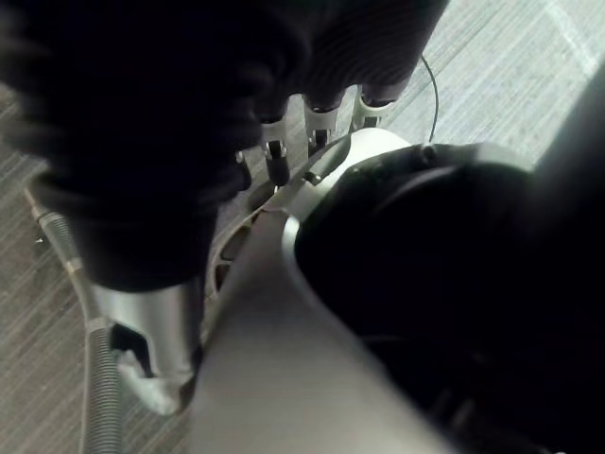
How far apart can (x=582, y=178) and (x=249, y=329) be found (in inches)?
3.36

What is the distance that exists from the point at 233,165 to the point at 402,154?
0.061 meters

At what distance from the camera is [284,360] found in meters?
0.064

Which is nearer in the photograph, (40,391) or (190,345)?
(190,345)

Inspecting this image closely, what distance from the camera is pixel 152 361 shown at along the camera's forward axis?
7.1cm

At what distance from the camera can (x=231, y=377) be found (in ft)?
0.227

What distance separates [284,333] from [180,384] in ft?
0.110

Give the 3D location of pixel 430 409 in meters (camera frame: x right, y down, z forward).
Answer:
(0.039, 0.049, 0.082)

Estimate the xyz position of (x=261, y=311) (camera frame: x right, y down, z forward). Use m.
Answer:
(-0.009, 0.019, 0.074)

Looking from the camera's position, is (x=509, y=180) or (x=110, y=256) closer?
(x=110, y=256)

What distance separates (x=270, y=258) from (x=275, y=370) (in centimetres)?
3.1

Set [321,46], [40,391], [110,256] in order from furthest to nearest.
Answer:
[40,391]
[321,46]
[110,256]

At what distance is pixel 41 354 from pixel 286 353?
657 mm

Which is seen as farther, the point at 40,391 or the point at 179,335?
the point at 40,391

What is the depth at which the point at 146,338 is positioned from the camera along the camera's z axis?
67mm

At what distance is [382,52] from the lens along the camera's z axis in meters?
0.086

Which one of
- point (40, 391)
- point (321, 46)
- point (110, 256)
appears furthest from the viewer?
point (40, 391)

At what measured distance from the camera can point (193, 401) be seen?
0.075m

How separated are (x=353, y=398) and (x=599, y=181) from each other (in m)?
0.072

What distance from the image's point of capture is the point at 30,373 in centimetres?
50.2

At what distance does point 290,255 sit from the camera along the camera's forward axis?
8.3cm

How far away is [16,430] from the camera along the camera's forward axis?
1.646 feet

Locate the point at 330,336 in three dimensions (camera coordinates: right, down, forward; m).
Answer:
(0.008, 0.021, 0.062)
